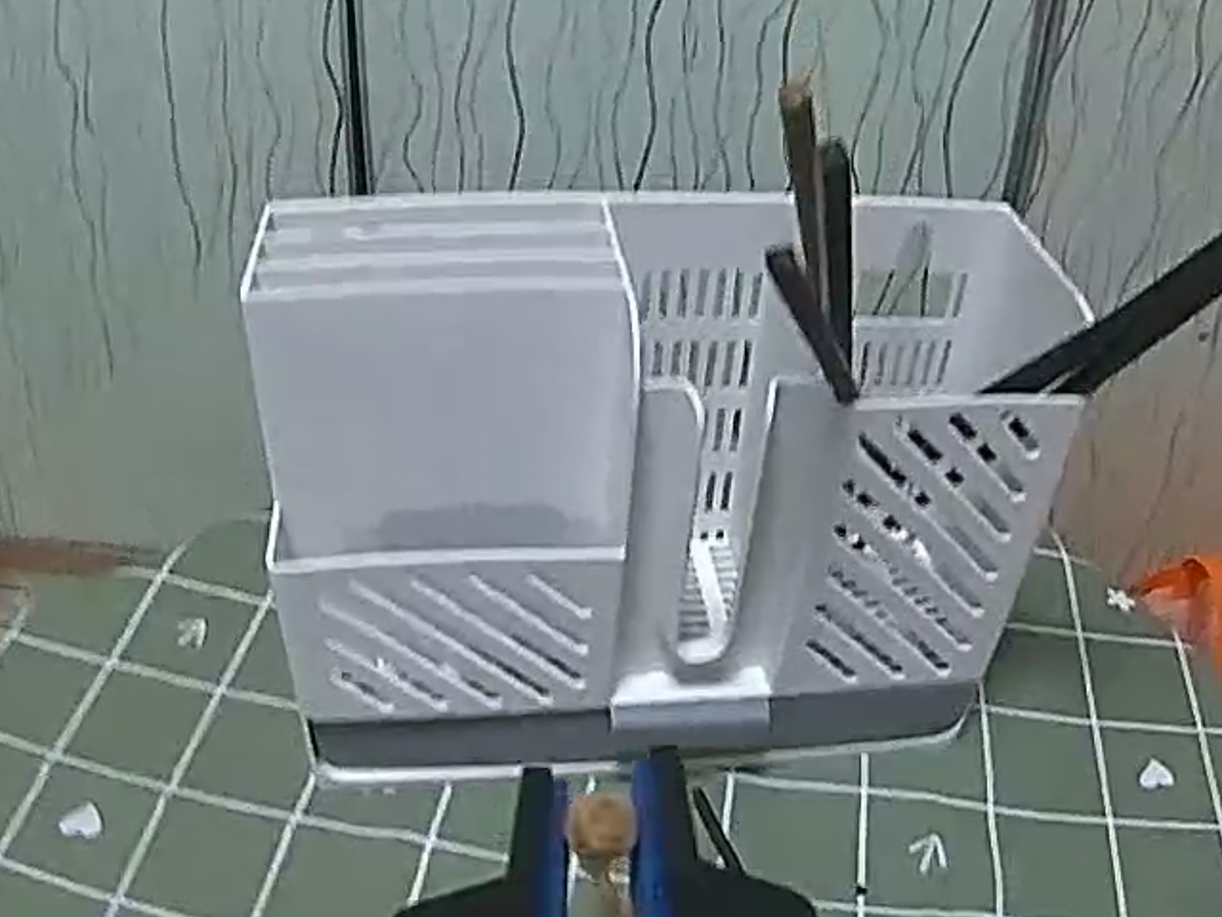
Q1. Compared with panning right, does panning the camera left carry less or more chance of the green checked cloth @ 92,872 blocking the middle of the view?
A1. More.

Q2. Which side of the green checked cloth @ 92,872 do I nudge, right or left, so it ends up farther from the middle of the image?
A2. Right.

